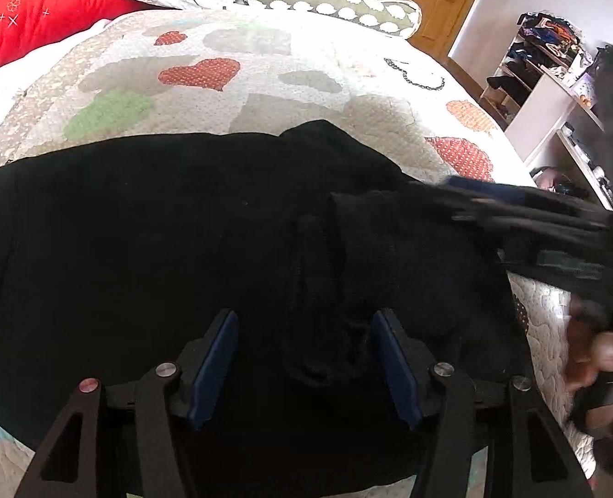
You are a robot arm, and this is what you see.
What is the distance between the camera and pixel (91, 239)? 11.9 cm
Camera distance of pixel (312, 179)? 16.8 cm
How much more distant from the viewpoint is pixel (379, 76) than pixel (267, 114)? 10.0 cm
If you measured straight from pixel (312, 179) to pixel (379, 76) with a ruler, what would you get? 26.2 cm
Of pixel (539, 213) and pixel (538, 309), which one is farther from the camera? pixel (538, 309)
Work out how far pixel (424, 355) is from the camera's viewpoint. 8.3 cm
